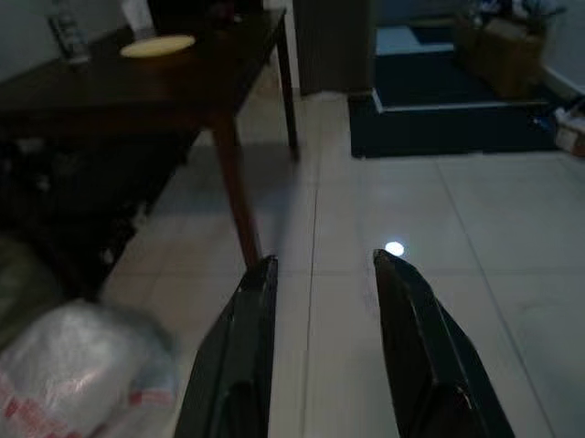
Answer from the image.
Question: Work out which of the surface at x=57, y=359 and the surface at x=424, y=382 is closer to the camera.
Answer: surface at x=424, y=382

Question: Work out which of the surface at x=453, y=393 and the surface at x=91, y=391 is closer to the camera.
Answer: surface at x=453, y=393

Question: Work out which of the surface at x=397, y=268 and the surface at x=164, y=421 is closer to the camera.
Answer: surface at x=397, y=268

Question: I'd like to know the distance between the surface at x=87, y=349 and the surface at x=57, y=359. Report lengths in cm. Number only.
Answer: 5.6

